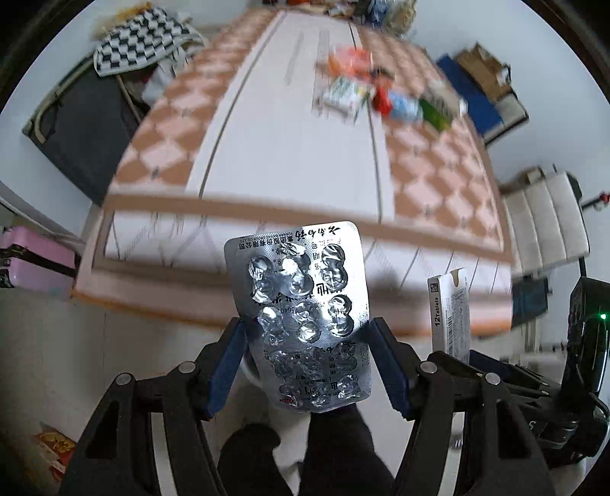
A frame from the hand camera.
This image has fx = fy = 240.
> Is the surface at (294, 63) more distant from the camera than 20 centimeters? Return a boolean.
true
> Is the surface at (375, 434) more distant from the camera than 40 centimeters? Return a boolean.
true
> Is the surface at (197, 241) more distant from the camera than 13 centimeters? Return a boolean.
true
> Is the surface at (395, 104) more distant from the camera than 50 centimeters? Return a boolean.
false
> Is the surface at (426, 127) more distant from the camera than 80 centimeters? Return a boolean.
false
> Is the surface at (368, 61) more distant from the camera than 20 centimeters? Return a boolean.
true
